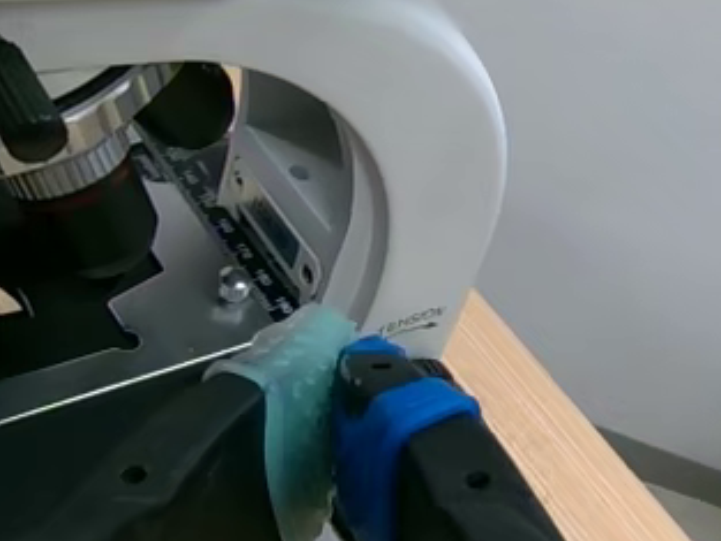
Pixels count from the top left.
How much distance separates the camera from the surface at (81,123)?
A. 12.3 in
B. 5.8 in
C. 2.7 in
B.
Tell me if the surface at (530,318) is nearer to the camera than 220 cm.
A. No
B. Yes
B.
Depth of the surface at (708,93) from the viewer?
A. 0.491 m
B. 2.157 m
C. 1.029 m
C.
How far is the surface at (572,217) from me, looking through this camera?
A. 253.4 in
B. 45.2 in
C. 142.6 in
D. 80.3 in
B.
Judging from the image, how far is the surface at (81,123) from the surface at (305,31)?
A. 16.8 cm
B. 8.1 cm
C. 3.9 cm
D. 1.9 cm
C.
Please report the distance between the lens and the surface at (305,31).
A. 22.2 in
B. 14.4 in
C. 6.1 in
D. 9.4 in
C.
